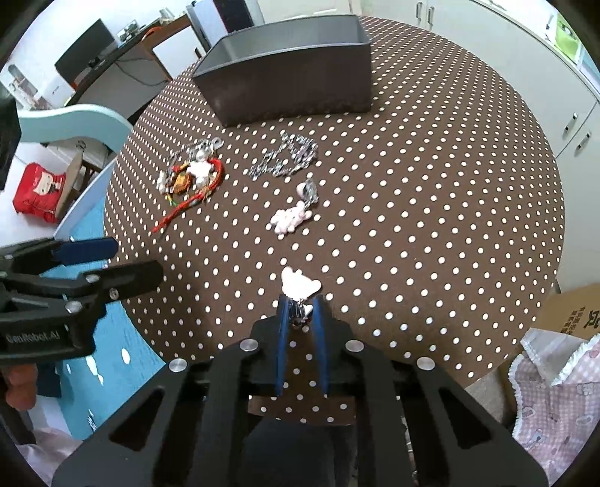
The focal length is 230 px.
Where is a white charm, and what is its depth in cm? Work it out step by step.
Location: (286, 220)
Edges: (274, 230), (305, 205)
Apparent span = sqrt((305 - 274)**2 + (230 - 205)**2) = 40 px
Actual span ~ 2.5 cm
Depth = focal length * actual span / apparent span = 230 * 2.5 / 40 = 14.4 cm
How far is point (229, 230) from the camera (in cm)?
16.0
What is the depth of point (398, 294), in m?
0.126
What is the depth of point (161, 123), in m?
0.236
